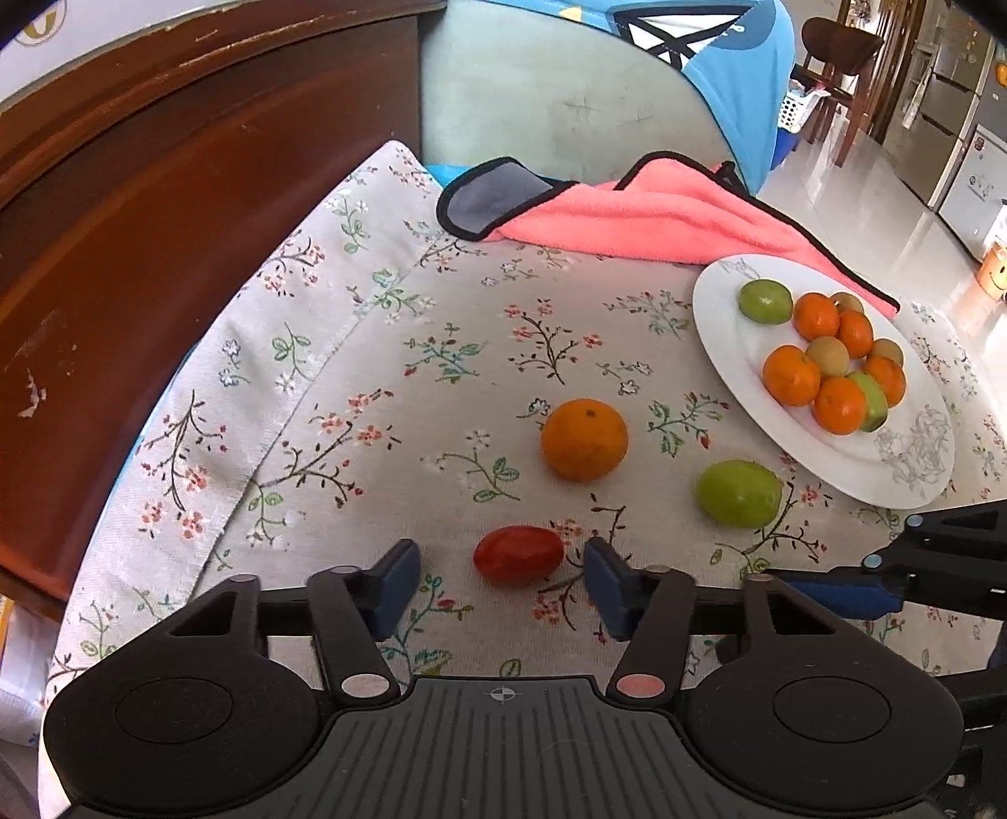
1. Suppose the lens faces north horizontally: is the pink towel at [669, 214] more to the east or west of the image centre?
east
2. If the pink towel at [669, 214] were dragged vertically to the bottom of the photo, would the bottom-left quarter contain it?
no
3. If the photo were flipped horizontally, which side would the white plate at [900, 465] be on, right or left?
left
